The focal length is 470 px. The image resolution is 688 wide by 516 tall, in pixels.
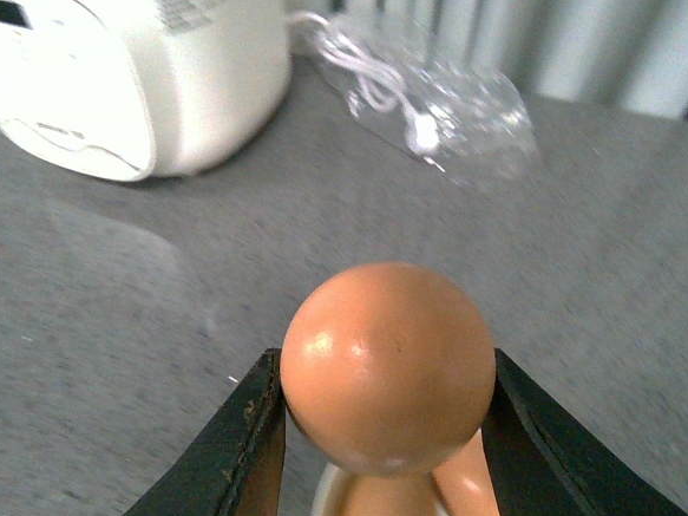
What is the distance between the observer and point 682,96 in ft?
1.514

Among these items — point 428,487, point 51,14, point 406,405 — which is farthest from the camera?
point 51,14

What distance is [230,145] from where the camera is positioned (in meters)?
0.362

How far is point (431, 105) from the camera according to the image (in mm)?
393

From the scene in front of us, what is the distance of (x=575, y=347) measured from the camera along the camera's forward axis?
11.20 inches

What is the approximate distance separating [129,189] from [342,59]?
0.800 feet

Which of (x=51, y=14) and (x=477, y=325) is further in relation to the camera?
(x=51, y=14)

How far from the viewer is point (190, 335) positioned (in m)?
0.278

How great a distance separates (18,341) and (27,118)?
0.521 ft

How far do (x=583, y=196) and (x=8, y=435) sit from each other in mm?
418

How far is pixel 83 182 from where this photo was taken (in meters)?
0.369

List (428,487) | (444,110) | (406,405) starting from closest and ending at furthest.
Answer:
(406,405) → (428,487) → (444,110)

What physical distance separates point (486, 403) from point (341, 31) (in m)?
0.454

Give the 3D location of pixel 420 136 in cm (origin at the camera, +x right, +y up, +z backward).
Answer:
(6.3, 10.1, -39.2)

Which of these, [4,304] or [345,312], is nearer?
[345,312]

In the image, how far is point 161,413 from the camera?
246 mm

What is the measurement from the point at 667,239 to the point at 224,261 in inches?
12.78

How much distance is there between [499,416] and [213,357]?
215 millimetres

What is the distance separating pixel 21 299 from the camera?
29.2cm

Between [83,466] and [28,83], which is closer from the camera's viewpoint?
[83,466]

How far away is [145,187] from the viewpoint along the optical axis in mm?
367

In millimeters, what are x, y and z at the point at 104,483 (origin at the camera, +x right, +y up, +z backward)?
(-116, -109, -222)

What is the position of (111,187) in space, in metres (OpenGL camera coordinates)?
(-0.184, 0.056, -0.365)
